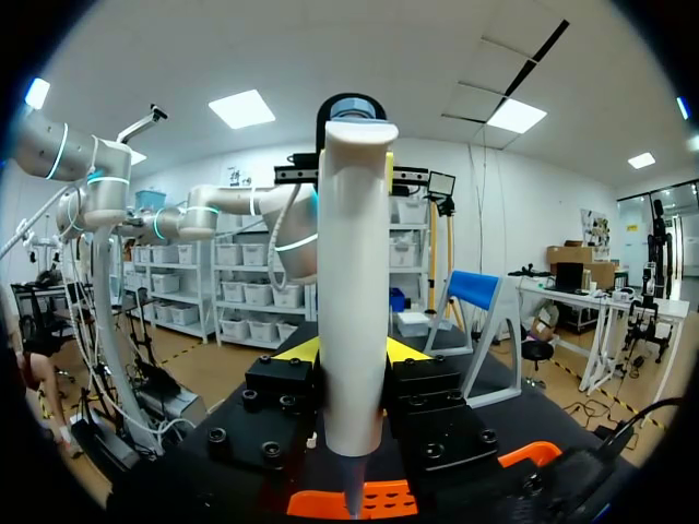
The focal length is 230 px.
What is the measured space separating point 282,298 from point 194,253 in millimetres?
1315

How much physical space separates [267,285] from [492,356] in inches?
84.13

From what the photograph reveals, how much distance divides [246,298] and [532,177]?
4.263 metres

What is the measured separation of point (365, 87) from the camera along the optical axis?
5.797 ft

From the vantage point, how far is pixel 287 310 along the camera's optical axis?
2.206m

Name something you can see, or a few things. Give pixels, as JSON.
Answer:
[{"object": "pipette", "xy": [354, 273]}]

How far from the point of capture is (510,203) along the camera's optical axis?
8.651 feet

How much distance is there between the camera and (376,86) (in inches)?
68.52

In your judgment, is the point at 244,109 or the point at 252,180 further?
the point at 252,180

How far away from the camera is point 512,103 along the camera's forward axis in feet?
5.034

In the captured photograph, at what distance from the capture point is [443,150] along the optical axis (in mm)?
2690

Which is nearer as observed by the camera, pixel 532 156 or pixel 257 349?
pixel 257 349

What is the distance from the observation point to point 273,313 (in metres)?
2.612

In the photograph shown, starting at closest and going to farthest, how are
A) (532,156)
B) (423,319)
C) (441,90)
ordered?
1. (423,319)
2. (441,90)
3. (532,156)

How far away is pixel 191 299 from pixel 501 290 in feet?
10.087

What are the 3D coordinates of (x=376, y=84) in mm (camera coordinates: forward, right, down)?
(1708, 206, -1576)

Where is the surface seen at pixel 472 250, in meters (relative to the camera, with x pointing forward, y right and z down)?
(2.646, 1.494, -0.052)

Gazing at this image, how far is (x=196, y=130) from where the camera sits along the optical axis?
2120mm
